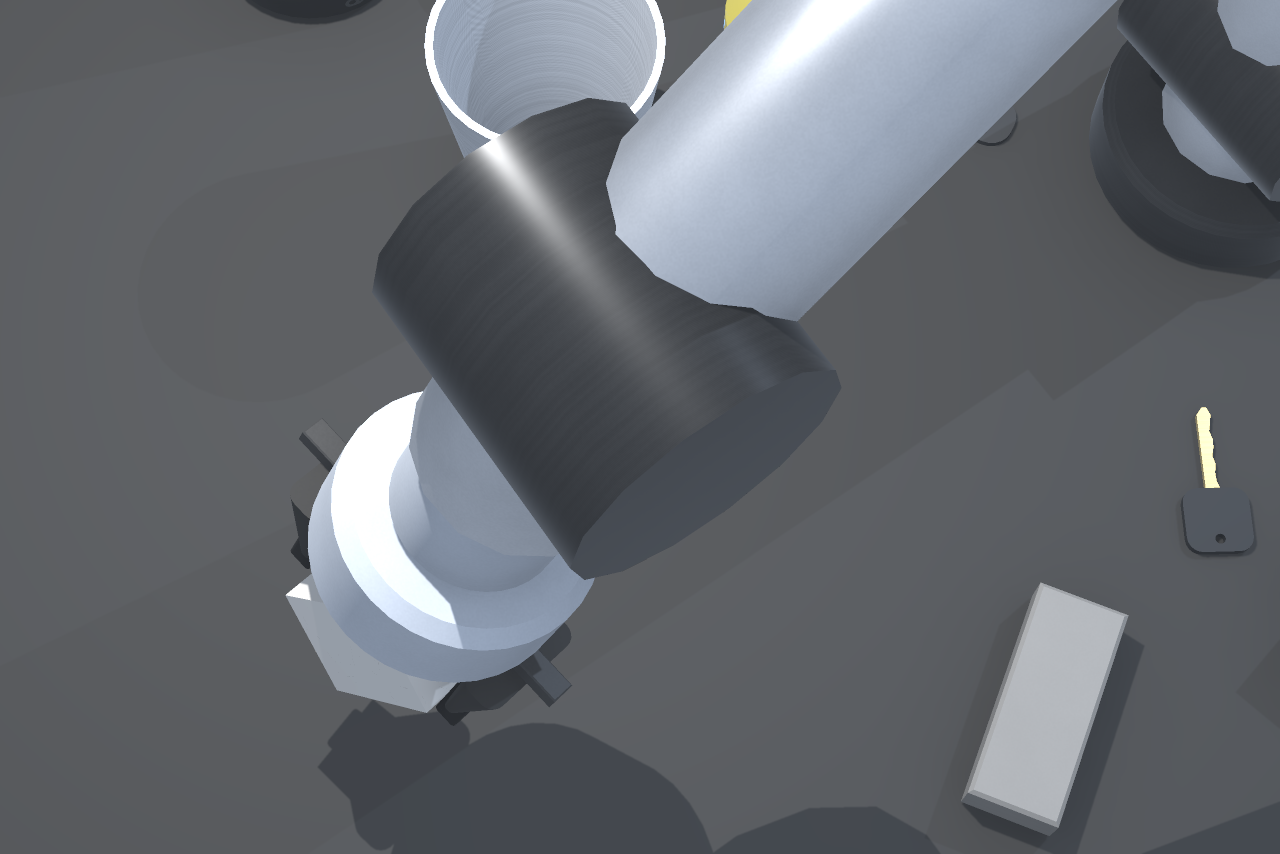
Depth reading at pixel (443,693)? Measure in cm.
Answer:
Roughly 72.2 cm
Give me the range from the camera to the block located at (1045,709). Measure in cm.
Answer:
Roughly 80.0 cm
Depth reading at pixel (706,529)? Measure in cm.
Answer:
Roughly 84.5 cm
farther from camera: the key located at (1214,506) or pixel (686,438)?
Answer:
The key located at (1214,506)
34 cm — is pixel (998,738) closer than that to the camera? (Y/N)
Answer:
N
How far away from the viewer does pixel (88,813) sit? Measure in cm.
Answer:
Roughly 80.5 cm
